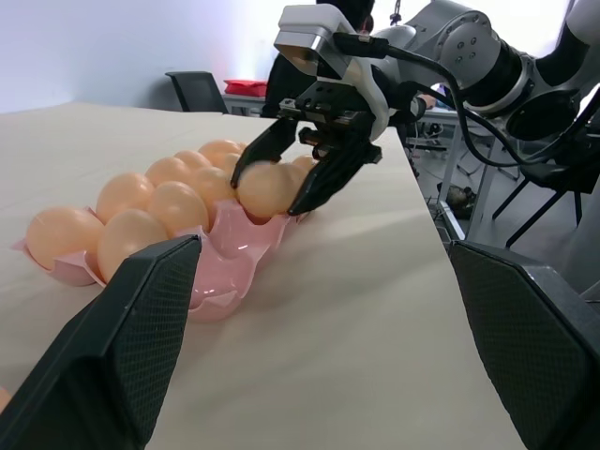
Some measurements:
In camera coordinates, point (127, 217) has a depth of 8.4 in.
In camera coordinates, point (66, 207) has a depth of 8.6 in.
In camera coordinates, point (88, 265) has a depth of 8.1 in.
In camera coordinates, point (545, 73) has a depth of 12.1 in.
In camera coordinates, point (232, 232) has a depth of 9.6 in.
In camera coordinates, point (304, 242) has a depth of 12.1 in.
